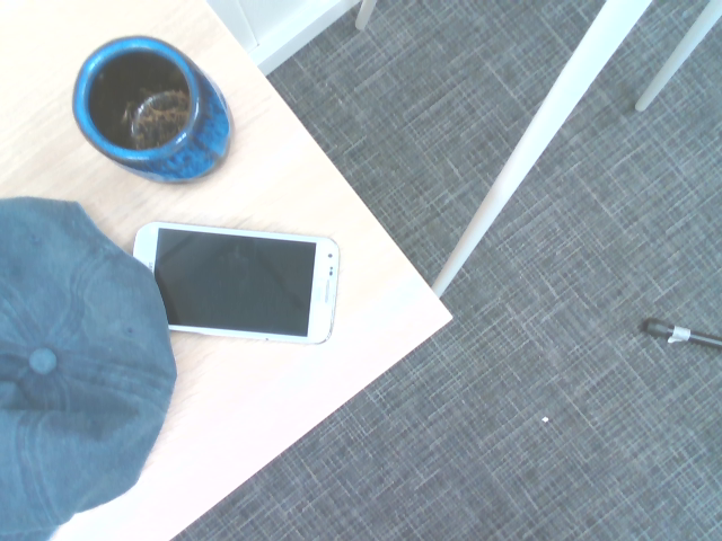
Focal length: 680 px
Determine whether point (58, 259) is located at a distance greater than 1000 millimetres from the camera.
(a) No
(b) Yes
a

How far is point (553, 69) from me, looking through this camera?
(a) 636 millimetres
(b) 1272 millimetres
b

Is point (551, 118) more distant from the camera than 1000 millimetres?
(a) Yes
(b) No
b

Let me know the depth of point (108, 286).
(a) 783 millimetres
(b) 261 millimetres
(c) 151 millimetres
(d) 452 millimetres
d

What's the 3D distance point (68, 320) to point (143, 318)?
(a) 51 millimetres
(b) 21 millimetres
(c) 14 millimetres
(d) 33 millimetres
a

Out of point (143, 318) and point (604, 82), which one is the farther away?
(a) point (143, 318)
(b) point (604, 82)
b

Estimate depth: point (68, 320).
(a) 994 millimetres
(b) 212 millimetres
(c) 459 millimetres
c

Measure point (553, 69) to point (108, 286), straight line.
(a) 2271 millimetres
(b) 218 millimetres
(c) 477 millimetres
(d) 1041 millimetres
d

